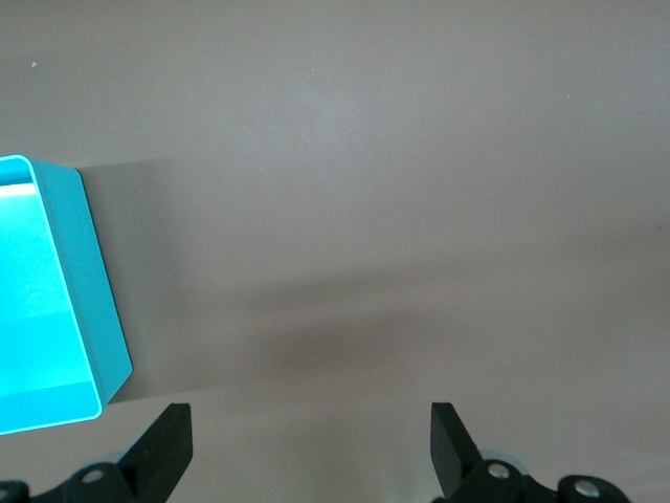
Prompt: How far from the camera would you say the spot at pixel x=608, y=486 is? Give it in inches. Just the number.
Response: 3.7

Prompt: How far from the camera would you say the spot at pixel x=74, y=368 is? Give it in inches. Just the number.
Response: 23.2

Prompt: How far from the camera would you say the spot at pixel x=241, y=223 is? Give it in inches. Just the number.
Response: 21.9

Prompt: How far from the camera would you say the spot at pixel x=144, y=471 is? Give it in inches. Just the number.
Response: 4.6

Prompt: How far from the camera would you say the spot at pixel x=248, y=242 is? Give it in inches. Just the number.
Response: 22.1

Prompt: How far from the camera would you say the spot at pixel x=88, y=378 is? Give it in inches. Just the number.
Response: 23.4

